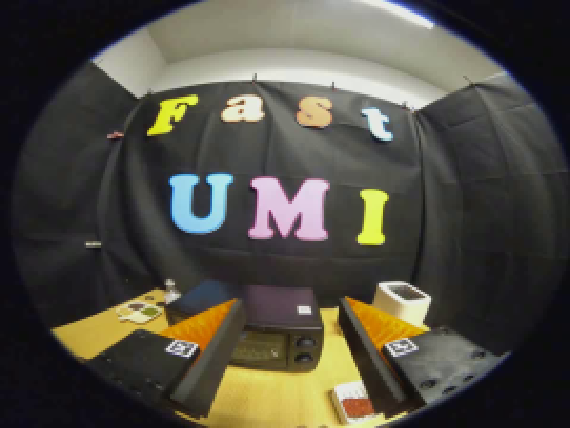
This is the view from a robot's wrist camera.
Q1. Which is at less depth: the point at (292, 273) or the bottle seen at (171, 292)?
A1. The bottle seen at (171, 292)

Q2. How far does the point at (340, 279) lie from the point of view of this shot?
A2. Around 84.4 cm

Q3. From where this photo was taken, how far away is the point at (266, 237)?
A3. Around 84.5 cm

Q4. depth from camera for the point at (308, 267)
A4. Around 84.0 cm

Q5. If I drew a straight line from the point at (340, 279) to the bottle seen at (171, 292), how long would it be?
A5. Around 71.8 cm

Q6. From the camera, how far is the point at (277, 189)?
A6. Around 86.3 cm

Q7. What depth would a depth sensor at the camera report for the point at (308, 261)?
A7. Around 84.2 cm

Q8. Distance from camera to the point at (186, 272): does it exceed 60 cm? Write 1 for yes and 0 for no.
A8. 1

